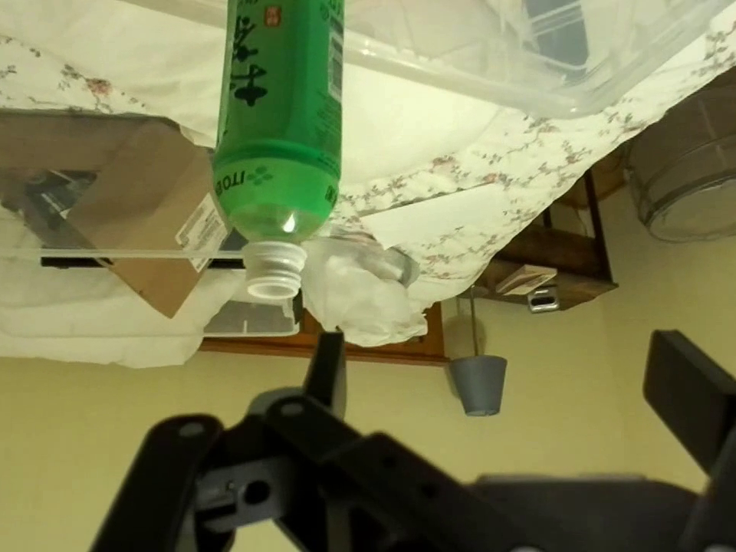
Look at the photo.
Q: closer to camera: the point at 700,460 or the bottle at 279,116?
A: point at 700,460
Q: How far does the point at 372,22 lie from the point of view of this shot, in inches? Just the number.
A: 15.7
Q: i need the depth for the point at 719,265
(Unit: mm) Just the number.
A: 2083
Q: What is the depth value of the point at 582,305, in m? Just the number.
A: 2.520
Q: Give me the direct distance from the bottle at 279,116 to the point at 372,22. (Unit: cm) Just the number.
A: 16.3
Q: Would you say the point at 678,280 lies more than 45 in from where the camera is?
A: Yes.
